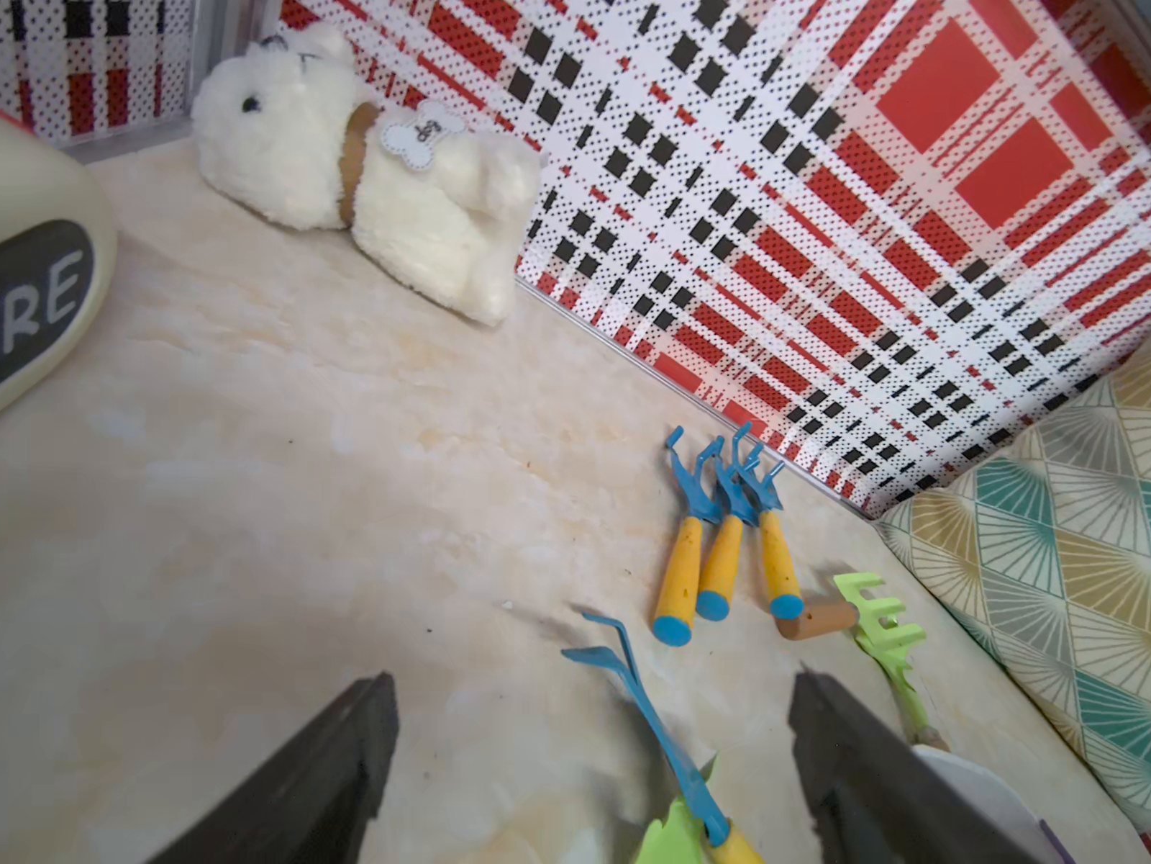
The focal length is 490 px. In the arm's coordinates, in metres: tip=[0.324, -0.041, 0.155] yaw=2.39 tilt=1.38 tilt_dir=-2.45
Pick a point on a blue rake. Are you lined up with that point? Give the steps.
Blue rake: pixel (662, 732)
Going straight down, the gripper lands at: (358, 855)
Offset right in the picture ~ 0.124 m
Offset up in the picture ~ 0.054 m
Picture right, in the arm's axes = (cos(yaw), sin(yaw)) = (cos(2.39), sin(2.39)) = (-0.731, 0.683)
Picture up, in the arm's axes = (-sin(yaw), cos(yaw)) = (-0.683, -0.731)
Move = offset right * picture right + offset up * picture up = 0.124 * (-0.731, 0.683) + 0.054 * (-0.683, -0.731) = (-0.128, 0.045) m
New position = tip + move = (0.324, -0.041) + (-0.128, 0.045) = (0.196, 0.004) m
Length of the move = sqrt((-0.128)**2 + 0.045**2) = 0.136 m
Lined up (within 0.02 m)? 0.136 >= 0.02, so no
